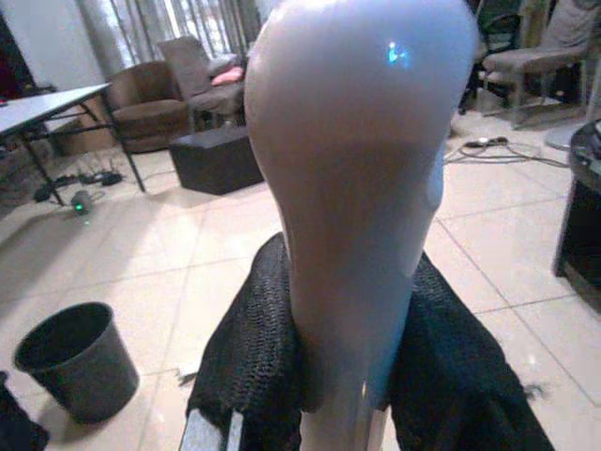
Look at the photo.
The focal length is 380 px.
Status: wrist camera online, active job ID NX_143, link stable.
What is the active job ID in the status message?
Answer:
The active job ID is NX_143.
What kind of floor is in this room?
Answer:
Shiny, pale tiles
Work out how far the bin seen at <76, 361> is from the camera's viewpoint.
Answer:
34.3 inches
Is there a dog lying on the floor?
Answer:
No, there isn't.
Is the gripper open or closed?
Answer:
The gripper looks closed around the pale, smooth object in front of the camera.
